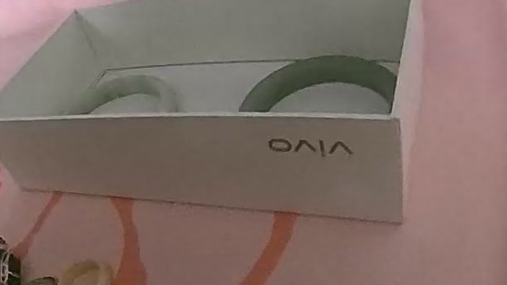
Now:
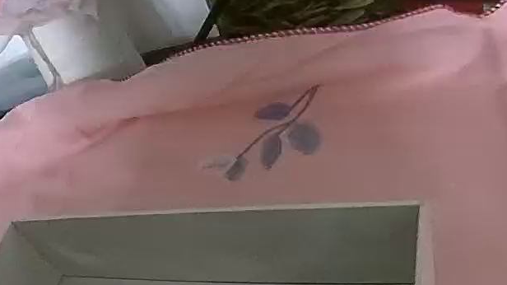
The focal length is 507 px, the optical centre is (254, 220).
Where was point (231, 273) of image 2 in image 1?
[258, 49]
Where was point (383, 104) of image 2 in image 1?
out of view
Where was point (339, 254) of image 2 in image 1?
[349, 25]
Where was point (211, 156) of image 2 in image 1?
out of view
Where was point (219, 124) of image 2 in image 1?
out of view
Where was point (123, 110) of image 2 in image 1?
out of view
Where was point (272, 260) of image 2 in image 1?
[294, 33]
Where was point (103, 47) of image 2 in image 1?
out of view
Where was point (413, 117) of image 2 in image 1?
out of view
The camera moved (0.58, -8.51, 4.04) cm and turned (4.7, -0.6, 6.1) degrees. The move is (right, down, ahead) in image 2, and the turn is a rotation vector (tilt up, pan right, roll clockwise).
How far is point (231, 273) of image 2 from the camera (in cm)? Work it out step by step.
In image 1: (258, 49)
Lens distortion: too large to triangulate
Depth ≈ 20.3 cm
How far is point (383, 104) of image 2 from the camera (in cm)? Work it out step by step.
In image 1: out of view, so can't triangulate
Depth ≈ 25.4 cm
